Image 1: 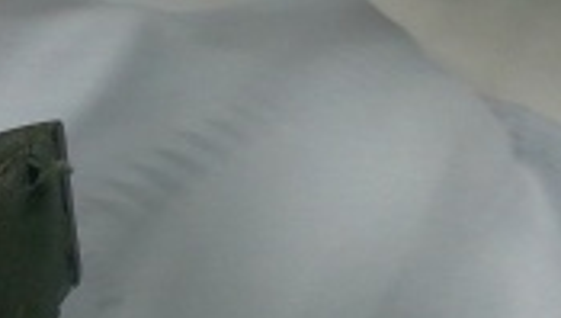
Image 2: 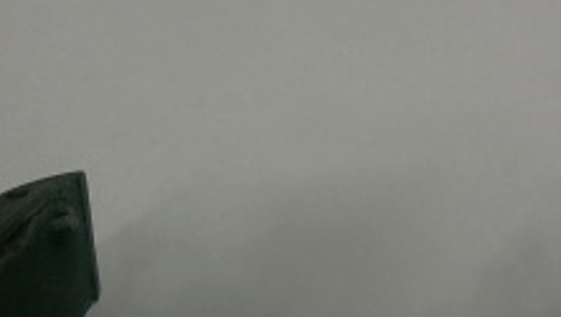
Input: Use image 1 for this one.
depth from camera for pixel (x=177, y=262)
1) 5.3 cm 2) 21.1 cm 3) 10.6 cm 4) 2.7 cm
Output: 2
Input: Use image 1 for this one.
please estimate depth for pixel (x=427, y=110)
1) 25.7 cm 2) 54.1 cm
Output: 1
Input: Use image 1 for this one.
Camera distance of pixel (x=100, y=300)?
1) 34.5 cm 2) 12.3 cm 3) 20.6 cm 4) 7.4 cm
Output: 3
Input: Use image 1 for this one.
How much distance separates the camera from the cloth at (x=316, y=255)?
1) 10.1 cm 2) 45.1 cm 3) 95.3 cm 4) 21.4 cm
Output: 4
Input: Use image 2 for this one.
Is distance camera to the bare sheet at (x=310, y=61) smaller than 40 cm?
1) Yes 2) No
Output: 1
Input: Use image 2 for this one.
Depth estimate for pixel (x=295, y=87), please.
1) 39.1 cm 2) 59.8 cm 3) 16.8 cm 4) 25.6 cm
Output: 3
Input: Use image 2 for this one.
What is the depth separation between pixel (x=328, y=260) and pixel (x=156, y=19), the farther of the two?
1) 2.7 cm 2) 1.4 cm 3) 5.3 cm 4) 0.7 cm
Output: 3
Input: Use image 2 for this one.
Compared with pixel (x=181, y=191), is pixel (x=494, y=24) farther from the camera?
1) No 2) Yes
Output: 2
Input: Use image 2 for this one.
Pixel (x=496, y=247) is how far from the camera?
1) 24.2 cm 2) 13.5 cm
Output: 2
